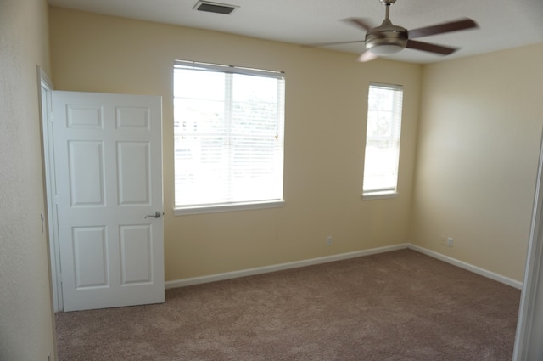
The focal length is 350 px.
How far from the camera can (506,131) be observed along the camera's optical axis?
163 inches

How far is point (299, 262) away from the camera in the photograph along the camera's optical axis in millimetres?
4594

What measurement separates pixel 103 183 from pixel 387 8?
9.21 ft

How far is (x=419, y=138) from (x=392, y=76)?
40.9 inches

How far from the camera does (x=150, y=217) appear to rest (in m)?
3.39

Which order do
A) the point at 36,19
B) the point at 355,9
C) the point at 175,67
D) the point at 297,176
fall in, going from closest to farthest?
the point at 36,19 < the point at 355,9 < the point at 175,67 < the point at 297,176

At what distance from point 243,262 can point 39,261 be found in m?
2.48

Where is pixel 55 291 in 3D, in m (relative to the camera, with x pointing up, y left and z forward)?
(-1.03, 2.00, 3.21)

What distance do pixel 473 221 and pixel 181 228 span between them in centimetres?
372

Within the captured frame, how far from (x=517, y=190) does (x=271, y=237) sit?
9.71 feet

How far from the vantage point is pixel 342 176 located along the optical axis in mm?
4785

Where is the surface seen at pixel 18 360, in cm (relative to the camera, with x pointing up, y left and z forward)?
(-74, 104, 143)

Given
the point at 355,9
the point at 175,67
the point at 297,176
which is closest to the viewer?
the point at 355,9

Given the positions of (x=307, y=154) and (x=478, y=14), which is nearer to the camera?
(x=478, y=14)

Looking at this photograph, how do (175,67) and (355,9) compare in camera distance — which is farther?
(175,67)

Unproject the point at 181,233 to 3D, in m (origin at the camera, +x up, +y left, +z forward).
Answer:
(-0.58, 0.99, 3.85)

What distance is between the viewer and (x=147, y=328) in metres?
3.04

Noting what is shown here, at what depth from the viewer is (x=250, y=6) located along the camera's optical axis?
300 cm

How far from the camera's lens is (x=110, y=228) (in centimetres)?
329

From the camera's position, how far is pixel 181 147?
377 centimetres

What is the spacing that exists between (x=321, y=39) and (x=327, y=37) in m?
0.10

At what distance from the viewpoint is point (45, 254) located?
2.24m
